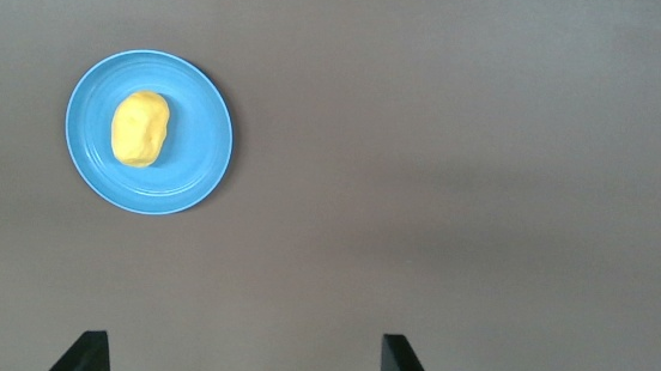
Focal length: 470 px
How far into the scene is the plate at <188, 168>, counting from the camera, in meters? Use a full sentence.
The plate at <188, 168> lies at roughly 0.578 meters from the camera.

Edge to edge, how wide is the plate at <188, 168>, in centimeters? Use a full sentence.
Edge to edge, the plate at <188, 168> spans 20.0 centimeters.

